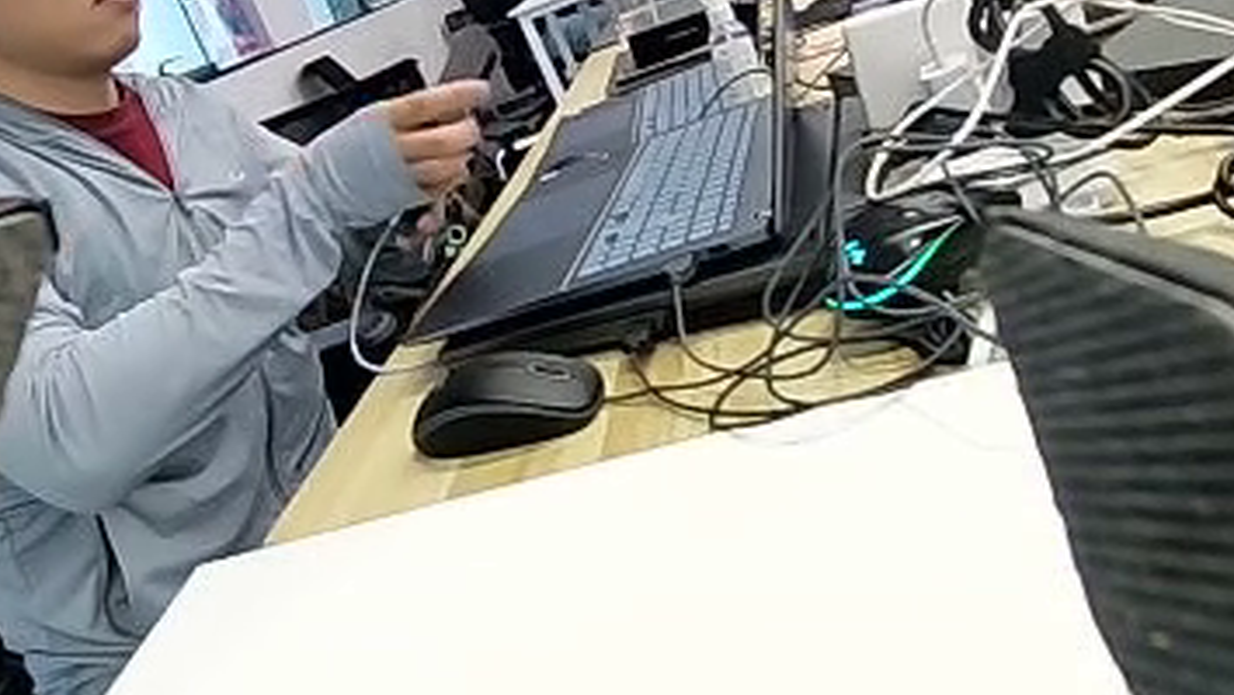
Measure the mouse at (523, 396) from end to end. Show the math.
Physical size ~ 10.9 cm
Edge pixels: (416, 418), (600, 381)
Apparent size = sqrt((600 - 416)**2 + (418 - 381)**2) = 188 px
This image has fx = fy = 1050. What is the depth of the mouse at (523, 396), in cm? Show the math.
Distance from the camera = focal length * physical size / apparent size = 1050 * 10.9 / 188 = 60.9 cm
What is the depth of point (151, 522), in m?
0.792
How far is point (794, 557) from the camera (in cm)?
39.8
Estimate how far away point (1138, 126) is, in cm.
58.3
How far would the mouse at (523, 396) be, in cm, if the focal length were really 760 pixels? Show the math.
Distance from the camera = focal length * physical size / apparent size = 760 * 10.9 / 188 = 44.1 cm
